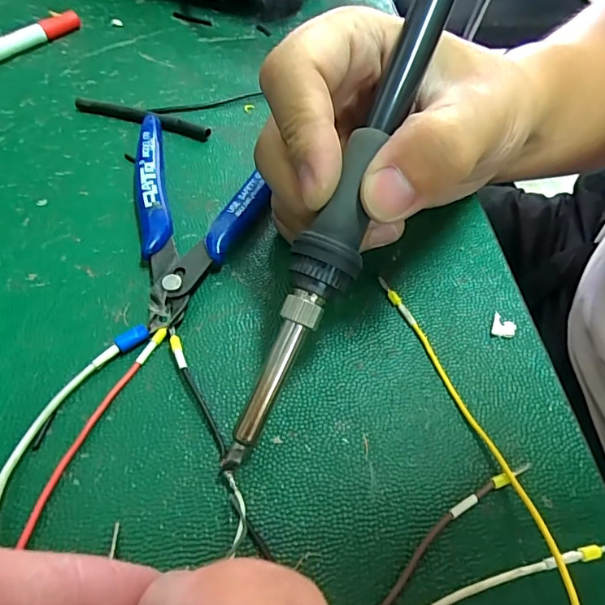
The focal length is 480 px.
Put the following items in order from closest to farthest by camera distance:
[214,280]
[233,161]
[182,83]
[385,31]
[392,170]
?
1. [392,170]
2. [385,31]
3. [214,280]
4. [233,161]
5. [182,83]

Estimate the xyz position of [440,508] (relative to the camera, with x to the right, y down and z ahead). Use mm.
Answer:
(43, 65, 150)

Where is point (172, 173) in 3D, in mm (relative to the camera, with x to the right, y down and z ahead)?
(-62, -62, 230)

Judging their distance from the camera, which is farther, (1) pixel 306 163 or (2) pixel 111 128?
(2) pixel 111 128

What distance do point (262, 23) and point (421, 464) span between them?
29.2 cm

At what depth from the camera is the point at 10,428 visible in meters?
0.159

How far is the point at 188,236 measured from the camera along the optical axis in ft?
0.689

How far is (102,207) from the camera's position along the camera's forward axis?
218mm

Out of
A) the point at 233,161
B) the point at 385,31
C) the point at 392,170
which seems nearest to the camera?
the point at 392,170

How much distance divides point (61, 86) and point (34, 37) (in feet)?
0.151

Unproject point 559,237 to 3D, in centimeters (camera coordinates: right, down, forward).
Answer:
(23.5, -6.0, 43.6)

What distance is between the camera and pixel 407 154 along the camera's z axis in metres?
0.137

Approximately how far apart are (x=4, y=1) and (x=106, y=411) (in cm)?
32.4

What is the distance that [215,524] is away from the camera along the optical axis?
0.145m

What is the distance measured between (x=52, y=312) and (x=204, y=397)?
0.231ft

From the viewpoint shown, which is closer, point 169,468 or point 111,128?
point 169,468

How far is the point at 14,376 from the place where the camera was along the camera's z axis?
169 millimetres

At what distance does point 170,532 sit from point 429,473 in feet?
0.274

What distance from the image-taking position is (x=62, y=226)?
8.27 inches

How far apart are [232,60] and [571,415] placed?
0.869 ft

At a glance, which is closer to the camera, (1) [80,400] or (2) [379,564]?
(2) [379,564]

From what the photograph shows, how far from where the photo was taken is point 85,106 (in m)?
0.255

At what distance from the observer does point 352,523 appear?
14.8 cm
